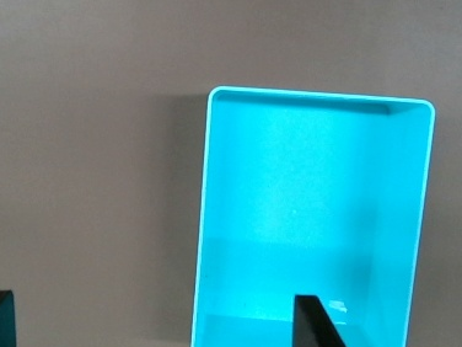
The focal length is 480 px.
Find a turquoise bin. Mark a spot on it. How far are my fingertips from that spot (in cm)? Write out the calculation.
Where the fingertips would meet: pixel (158, 303), depth ~ 16.4 cm
Turquoise bin: pixel (316, 176), depth ~ 61.0 cm
Forward = object depth - fingertip depth = 61.0 - 16.4 = 44.6 cm
Right of the fingertips ~ 17.3 cm
Down from the fingertips ~ 0.0 cm
Total distance = sqrt(forward**2 + right**2 + down**2) = sqrt(44.6**2 + 17.3**2 + 0.0**2) = 47.8 cm
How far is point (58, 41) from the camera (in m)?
0.602
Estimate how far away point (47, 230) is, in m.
0.633
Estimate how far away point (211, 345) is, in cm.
57.1
